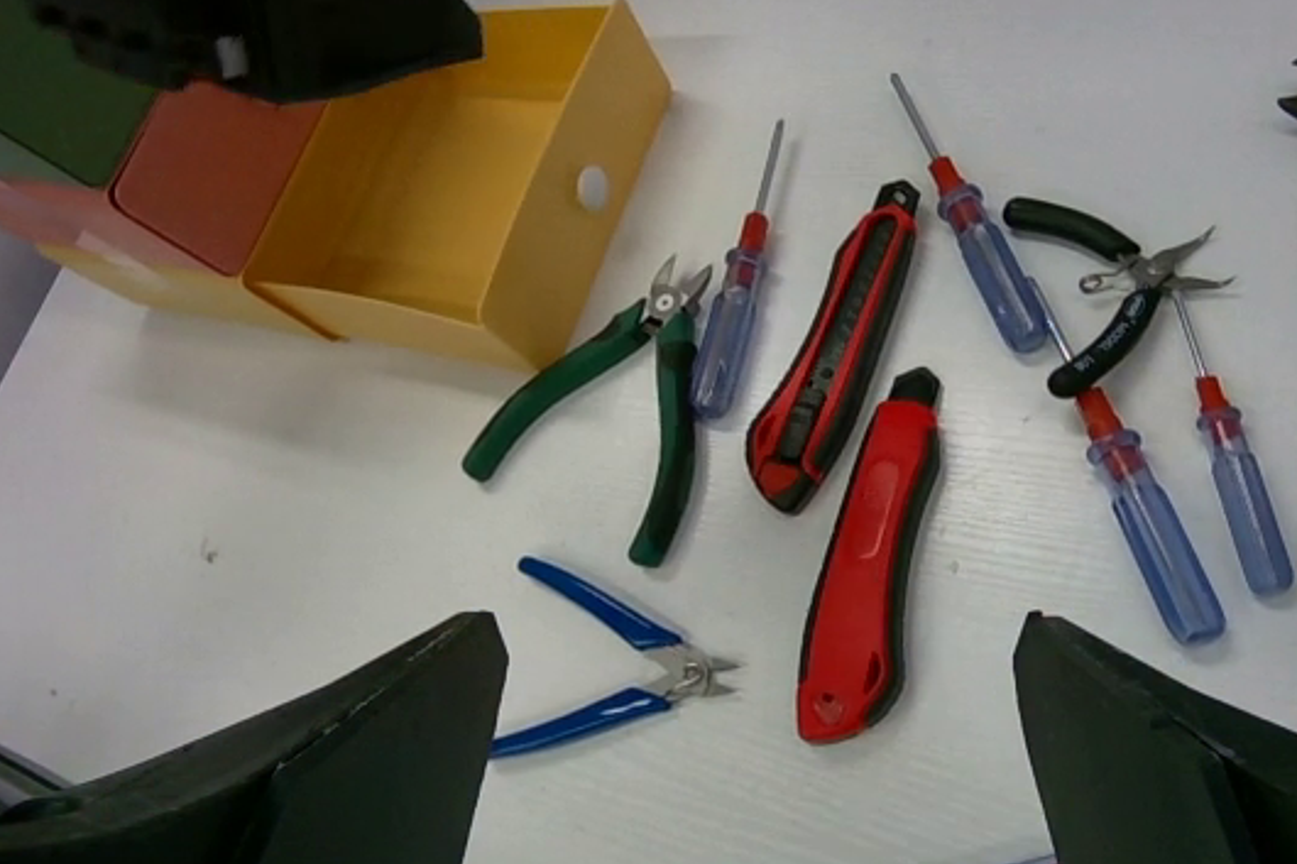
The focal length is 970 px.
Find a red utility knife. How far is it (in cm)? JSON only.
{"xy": [850, 662], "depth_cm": 35.9}
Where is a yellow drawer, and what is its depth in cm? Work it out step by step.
Location: (431, 228)
Edges: (391, 343), (530, 11)
Span in pixels = √((530 − 391)² + (343 − 11)²) = 360 px
Physical span ≈ 19.3 cm
Depth = focal length × physical span ÷ span in pixels = 970 × 19.3 ÷ 360 = 52.0 cm
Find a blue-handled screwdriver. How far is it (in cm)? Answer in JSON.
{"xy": [1014, 302], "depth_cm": 39.2}
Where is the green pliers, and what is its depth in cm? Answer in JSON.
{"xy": [666, 319], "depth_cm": 45.9}
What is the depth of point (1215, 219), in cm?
38.6
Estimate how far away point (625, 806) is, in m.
0.39
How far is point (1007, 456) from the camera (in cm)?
38.5
